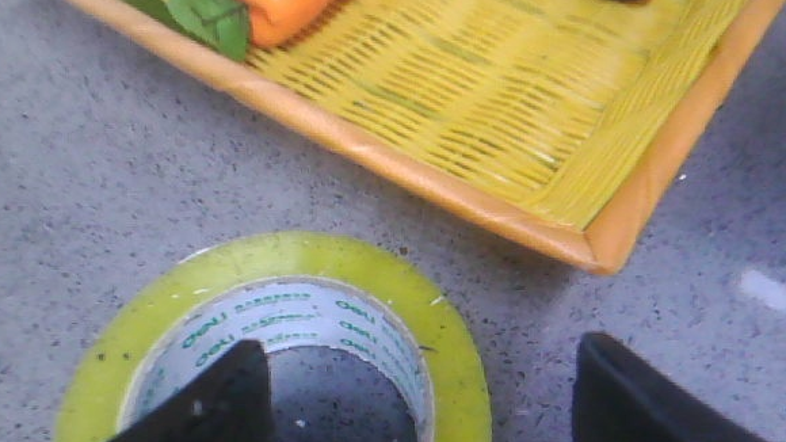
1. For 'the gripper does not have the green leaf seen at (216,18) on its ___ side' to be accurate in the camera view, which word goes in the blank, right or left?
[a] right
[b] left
a
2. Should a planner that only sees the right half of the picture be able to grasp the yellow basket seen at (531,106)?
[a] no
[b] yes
b
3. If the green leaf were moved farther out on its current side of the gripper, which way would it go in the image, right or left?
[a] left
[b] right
a
